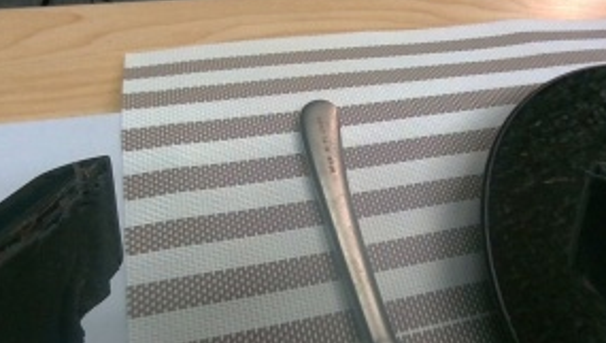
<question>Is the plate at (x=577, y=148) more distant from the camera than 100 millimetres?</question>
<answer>yes</answer>
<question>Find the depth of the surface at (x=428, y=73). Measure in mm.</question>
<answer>Depth: 235 millimetres.</answer>
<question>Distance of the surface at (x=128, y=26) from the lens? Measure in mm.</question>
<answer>Looks like 250 millimetres.</answer>
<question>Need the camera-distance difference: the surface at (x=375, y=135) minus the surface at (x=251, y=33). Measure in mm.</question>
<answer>Estimated -46 millimetres.</answer>
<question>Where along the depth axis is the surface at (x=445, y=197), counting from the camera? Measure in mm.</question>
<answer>The camera is 195 millimetres from the surface at (x=445, y=197).</answer>
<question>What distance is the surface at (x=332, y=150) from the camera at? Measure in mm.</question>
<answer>Close to 199 millimetres.</answer>
